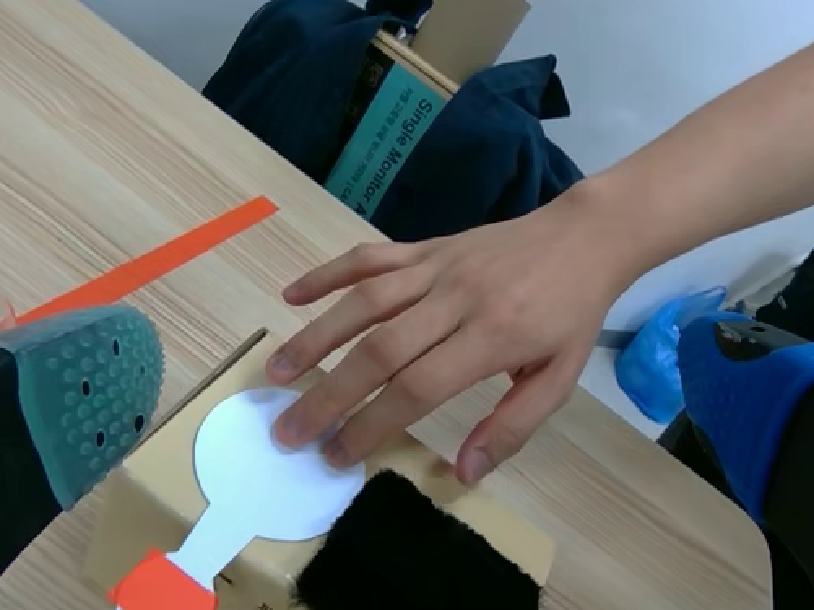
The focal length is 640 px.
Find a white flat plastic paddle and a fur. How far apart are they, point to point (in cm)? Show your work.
White flat plastic paddle: pixel (265, 477), depth ≈ 24.9 cm
Fur: pixel (421, 599), depth ≈ 24.3 cm
Difference in the image plane ≈ 7.7 cm
Depth difference = 24.9 − 24.3 = 0.6 cm
Distance = √(difference in the image plane² + depth difference²) = √(7.7² + 0.6²) = 7.7 cm
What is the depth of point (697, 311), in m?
1.890
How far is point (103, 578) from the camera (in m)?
0.279
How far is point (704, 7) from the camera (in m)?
1.138
